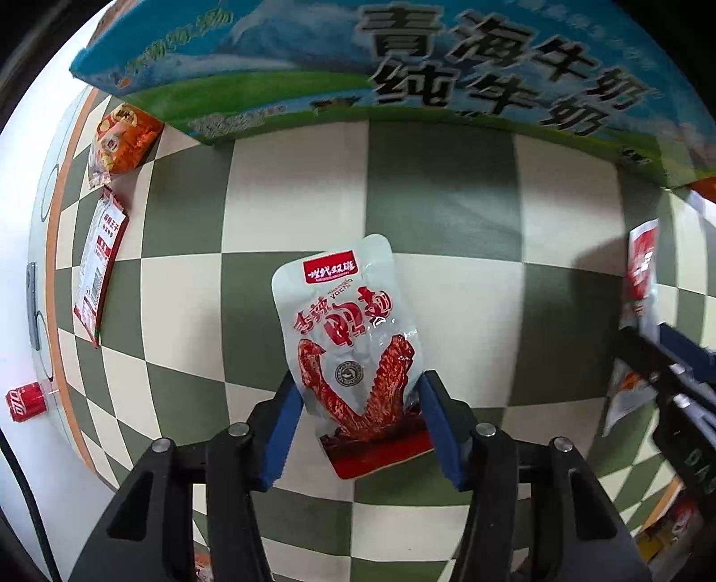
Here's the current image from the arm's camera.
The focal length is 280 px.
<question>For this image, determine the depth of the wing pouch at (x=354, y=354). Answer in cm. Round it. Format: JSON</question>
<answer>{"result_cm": 10}</answer>
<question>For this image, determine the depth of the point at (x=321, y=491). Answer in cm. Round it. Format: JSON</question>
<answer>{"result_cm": 13}</answer>
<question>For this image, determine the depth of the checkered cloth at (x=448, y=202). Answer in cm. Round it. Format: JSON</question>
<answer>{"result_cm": 11}</answer>
